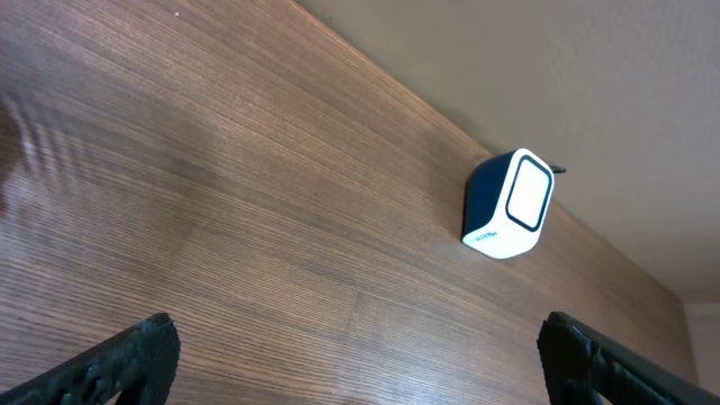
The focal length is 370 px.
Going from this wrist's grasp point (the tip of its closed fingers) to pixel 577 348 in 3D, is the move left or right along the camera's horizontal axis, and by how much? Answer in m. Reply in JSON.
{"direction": "right", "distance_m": 0.048}

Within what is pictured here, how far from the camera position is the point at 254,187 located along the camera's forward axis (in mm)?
327

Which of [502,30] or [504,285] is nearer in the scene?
[502,30]

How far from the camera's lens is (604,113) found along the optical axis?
0.466m

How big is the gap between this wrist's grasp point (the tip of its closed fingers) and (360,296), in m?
0.271

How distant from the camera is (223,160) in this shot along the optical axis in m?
0.317

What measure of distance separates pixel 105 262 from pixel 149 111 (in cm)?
12.3

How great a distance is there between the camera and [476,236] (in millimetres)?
453

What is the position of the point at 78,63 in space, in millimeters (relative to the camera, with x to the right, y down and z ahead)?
(-213, -106, 272)

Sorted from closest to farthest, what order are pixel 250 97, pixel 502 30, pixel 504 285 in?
pixel 250 97
pixel 502 30
pixel 504 285

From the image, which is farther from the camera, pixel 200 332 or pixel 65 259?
pixel 200 332

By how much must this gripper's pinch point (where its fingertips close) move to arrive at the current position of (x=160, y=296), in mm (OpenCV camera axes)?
(-144, 34, 168)

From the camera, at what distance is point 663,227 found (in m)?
0.649

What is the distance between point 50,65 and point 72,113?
0.038 meters

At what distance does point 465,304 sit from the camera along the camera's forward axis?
1.457ft

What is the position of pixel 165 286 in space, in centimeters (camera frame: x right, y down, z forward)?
(-14.3, 6.1, 26.7)

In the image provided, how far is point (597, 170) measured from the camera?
56.0 cm

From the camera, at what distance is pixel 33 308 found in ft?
0.730

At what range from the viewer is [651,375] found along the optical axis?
0.063 metres

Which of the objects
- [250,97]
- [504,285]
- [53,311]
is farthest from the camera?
[504,285]

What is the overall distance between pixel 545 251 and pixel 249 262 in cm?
47.9

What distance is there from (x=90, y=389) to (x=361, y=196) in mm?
336

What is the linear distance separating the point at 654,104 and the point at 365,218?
0.381 metres

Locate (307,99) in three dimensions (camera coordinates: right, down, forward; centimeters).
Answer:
(-5.6, -11.1, 38.8)

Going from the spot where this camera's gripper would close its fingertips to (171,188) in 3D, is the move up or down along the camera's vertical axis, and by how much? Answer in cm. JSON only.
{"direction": "up", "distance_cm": 4.6}

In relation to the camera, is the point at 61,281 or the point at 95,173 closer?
the point at 61,281

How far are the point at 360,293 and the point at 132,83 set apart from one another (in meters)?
0.270
